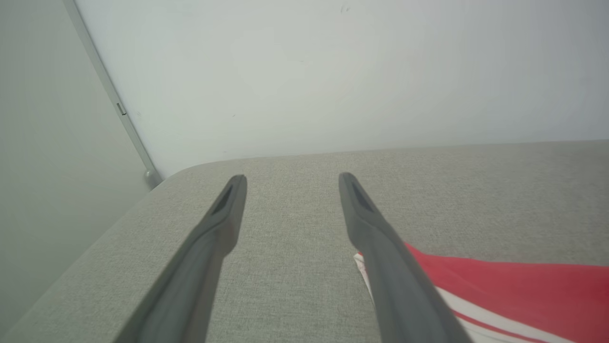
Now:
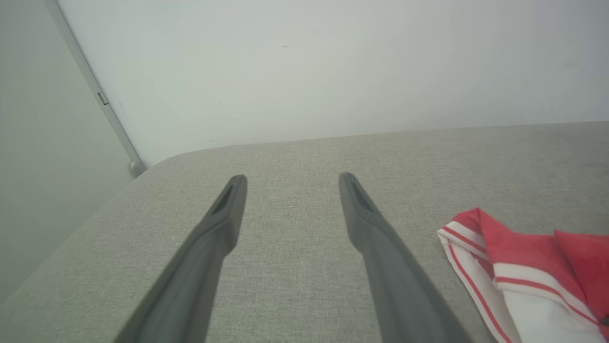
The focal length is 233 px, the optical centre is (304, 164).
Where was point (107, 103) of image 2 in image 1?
[126, 113]
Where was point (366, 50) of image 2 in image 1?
[382, 64]
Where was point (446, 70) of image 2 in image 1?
[463, 84]
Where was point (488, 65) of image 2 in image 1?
[506, 80]
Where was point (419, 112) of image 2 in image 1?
[435, 126]
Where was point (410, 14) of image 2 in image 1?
[427, 30]
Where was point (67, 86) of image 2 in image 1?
[89, 97]
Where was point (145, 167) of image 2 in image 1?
[161, 178]
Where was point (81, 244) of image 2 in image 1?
[101, 256]
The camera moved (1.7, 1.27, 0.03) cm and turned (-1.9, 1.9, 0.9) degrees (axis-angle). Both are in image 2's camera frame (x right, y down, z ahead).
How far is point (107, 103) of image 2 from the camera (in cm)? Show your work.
Match in image 1: (126, 113)
Lens distortion: too large to triangulate
Estimated depth ≈ 67.9 cm
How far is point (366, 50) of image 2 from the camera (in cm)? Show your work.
Match in image 1: (382, 64)
Lens distortion: small
Without the rotation = (382, 64) rotated by (1.9, -1.9, -0.9) degrees = (373, 55)
Parallax in x = 373 - 366 = 7 px, too small to triangulate
Estimated depth ≈ 53.8 cm
